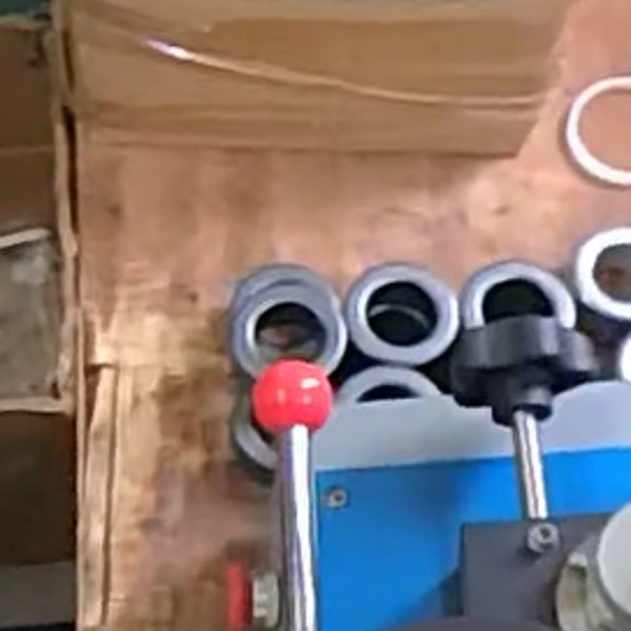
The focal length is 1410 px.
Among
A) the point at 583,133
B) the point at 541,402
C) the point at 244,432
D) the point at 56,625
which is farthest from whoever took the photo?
the point at 56,625

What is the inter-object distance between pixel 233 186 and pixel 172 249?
0.196 ft

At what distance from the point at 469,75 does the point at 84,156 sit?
0.886 feet

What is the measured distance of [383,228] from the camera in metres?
0.964

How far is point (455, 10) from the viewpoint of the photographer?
0.836 m

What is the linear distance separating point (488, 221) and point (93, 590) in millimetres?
364

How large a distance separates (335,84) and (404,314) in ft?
0.481

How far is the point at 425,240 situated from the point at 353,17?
7.20 inches

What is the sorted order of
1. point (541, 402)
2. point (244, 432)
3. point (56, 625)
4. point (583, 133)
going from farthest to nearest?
point (56, 625), point (583, 133), point (244, 432), point (541, 402)

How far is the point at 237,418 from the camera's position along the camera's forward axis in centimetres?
89.5

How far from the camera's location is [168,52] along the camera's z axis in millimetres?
858

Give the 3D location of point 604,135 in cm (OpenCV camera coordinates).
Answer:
(19.9, -12.3, 101.3)

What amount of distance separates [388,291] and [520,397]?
252 millimetres

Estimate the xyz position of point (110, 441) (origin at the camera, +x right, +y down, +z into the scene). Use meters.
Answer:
(-0.130, 0.080, 0.888)

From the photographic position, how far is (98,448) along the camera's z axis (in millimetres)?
887

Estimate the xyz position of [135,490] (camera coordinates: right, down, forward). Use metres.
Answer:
(-0.112, 0.108, 0.868)

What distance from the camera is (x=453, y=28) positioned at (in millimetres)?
848

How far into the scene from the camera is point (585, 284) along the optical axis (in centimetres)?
92.4

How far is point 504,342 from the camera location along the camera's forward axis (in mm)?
631

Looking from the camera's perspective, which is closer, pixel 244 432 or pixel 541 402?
pixel 541 402

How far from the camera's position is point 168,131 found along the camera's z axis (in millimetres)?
955
